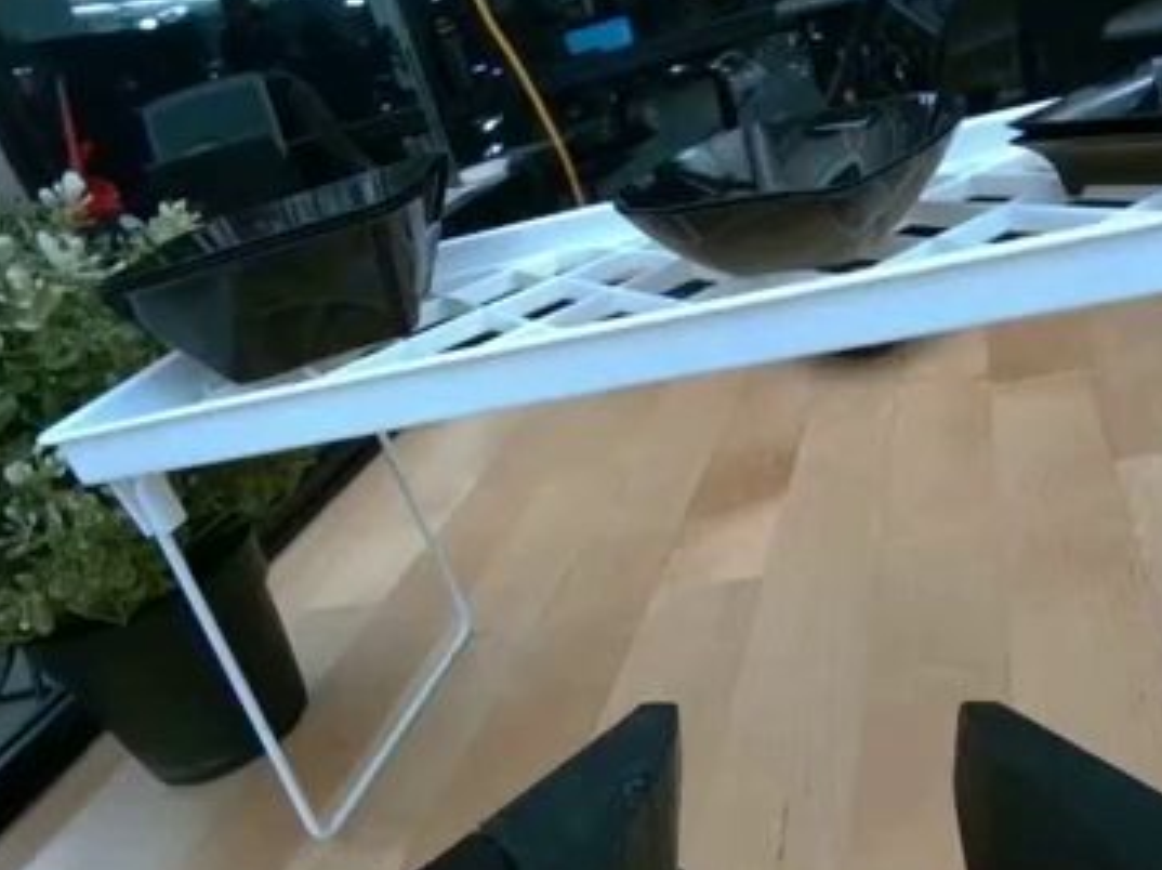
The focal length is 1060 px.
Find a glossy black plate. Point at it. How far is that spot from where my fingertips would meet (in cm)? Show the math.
Where the fingertips would meet: at (817, 756), depth ≈ 11.0 cm
Glossy black plate: at (757, 225), depth ≈ 23.0 cm
Forward = object depth - fingertip depth = 23.0 - 11.0 = 12.0 cm
Right of the fingertips ≈ -0.2 cm
Down from the fingertips ≈ -9.5 cm
Straight-line distance = √(forward² + right² + down²) = √(12.0² + (-0.2)² + (-9.5)²) = 15.3 cm
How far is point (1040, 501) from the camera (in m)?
0.421
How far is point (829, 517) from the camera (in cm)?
45.5
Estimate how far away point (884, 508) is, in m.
0.448
